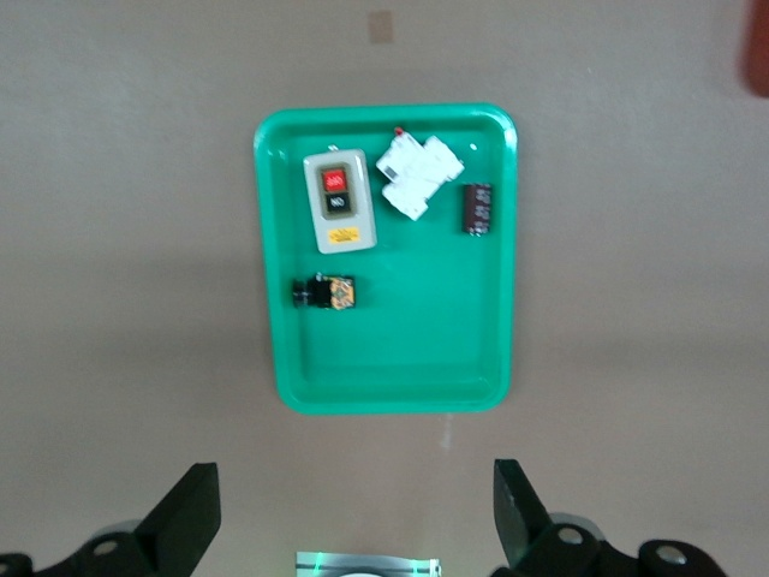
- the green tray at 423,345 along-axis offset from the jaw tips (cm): 38
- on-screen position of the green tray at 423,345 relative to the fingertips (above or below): above
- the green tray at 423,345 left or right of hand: right
